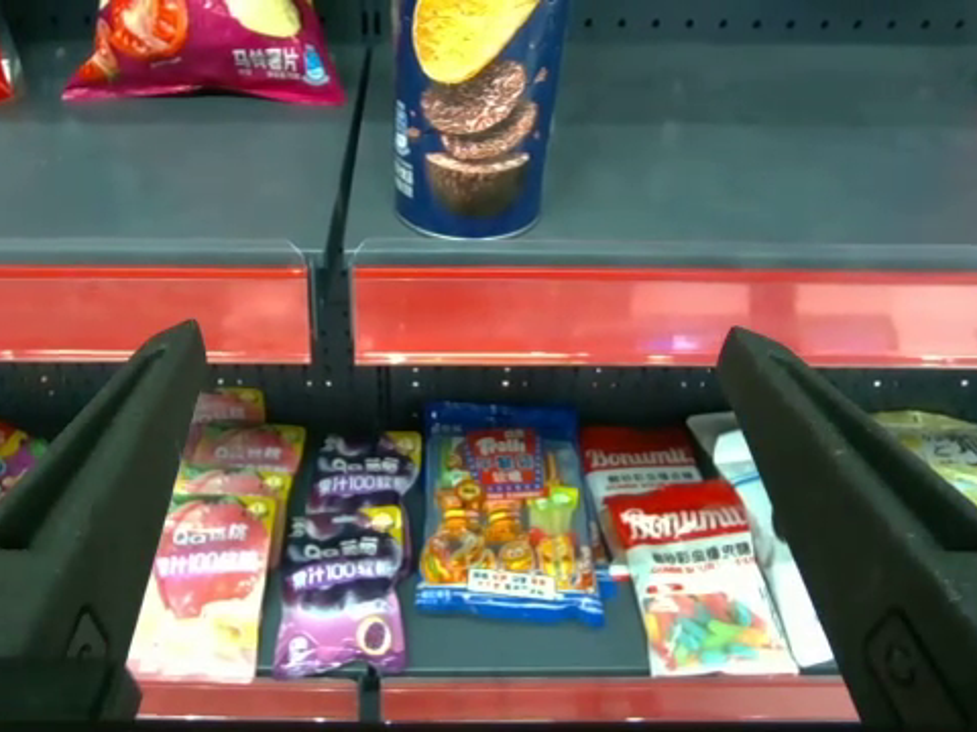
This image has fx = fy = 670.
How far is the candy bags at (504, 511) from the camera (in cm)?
62.8
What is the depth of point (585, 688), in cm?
55.1
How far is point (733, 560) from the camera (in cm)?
59.2
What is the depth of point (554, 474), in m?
0.66
